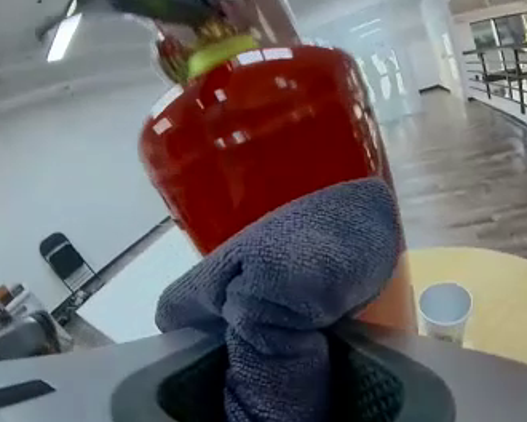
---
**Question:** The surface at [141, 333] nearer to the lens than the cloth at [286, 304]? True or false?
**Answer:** False.

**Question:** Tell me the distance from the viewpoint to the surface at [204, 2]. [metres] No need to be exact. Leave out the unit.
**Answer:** 0.1

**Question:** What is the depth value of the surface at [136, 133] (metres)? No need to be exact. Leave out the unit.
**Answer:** 4.0

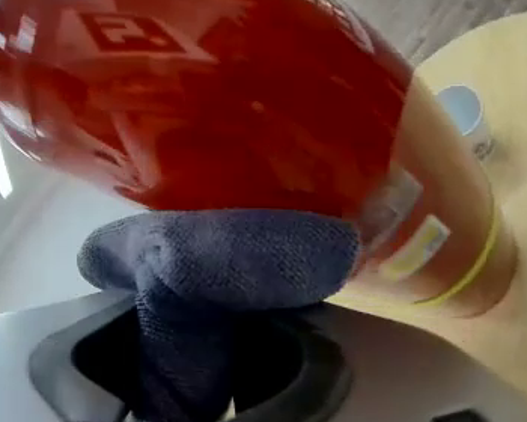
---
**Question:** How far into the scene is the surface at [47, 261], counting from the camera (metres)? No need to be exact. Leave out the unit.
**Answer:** 2.6

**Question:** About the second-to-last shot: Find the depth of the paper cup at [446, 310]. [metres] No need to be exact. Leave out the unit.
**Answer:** 0.3

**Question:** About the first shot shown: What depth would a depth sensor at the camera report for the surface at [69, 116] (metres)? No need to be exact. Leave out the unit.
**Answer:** 3.1

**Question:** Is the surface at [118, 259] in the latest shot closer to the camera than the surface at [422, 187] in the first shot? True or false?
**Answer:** True.

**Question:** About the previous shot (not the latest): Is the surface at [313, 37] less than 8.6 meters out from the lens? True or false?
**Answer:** True.

